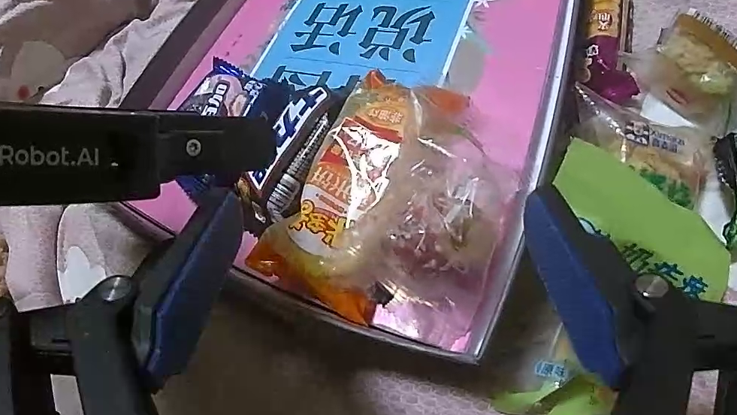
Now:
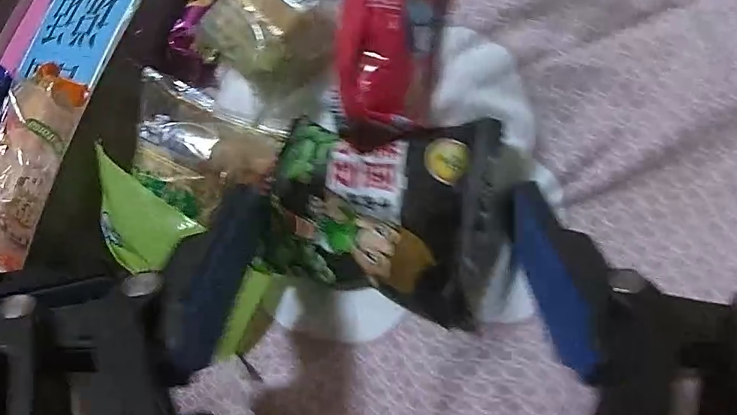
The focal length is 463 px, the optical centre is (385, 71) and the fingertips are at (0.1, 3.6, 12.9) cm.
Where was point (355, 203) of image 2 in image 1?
out of view
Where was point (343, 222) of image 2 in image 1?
out of view
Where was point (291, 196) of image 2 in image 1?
out of view
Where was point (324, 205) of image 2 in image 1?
out of view
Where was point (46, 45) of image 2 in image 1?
[306, 52]
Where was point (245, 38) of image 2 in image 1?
[707, 67]
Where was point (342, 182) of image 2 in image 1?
out of view
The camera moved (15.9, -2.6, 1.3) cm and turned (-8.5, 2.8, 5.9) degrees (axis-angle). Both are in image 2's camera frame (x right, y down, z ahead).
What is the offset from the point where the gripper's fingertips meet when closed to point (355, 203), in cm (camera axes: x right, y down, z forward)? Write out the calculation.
In image 1: out of view, so can't triangulate
Estimated depth ≈ 10.8 cm
Right of the camera = (x − centre x) × depth ÷ focal length = (355 − 385) × 10.8 ÷ 463 = -0.7 cm
Down from the camera = (y − centre y) × depth ÷ focal length = (203 − 71) × 10.8 ÷ 463 = 3.1 cm
From the fingertips = (right, down, depth) − fingertips = (-0.7, 3.1, 10.8) − (0.1, 3.6, 12.9) = (-0.8, -0.5, -2.1) cm
Between the fingers? yes
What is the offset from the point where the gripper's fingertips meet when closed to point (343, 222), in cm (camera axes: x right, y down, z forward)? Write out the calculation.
In image 1: out of view, so can't triangulate
Estimated depth ≈ 11.3 cm
Right of the camera ≈ -1.1 cm
Down from the camera ≈ 3.9 cm
From the fingertips = (right, down, depth) − fingertips = (-1.1, 3.9, 11.3) − (0.1, 3.6, 12.9) = (-1.2, 0.3, -1.6) cm
Between the fingers? yes
